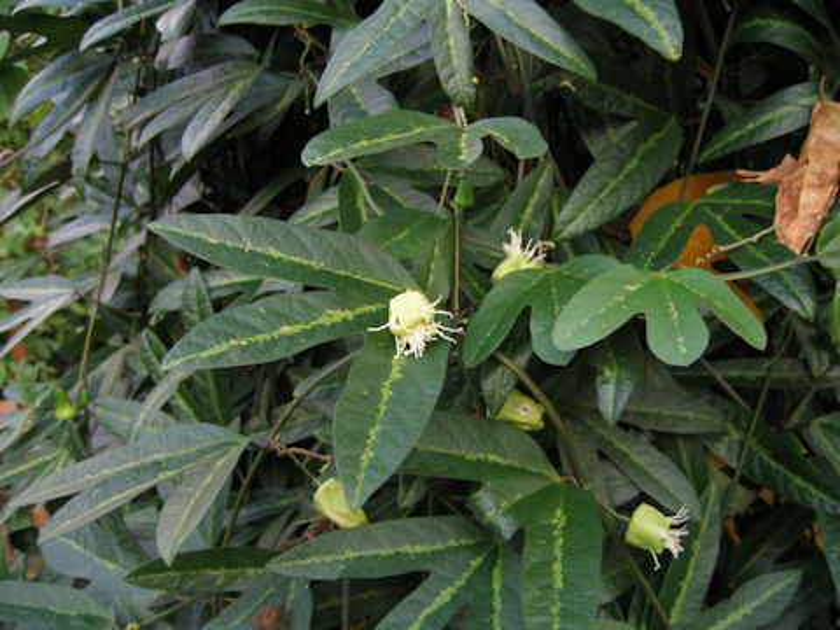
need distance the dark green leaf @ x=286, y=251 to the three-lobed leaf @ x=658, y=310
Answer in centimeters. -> Approximately 12.8 centimeters.
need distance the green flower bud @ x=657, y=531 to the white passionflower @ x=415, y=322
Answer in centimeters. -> Approximately 12.0 centimeters.
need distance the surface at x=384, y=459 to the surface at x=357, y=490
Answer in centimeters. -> Approximately 1.3 centimeters.
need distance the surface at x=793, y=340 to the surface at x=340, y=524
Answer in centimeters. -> Approximately 20.9 centimeters.
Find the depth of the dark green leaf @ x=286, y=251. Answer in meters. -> Approximately 0.391 meters.
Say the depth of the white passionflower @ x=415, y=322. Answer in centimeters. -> Approximately 38.4 centimeters.
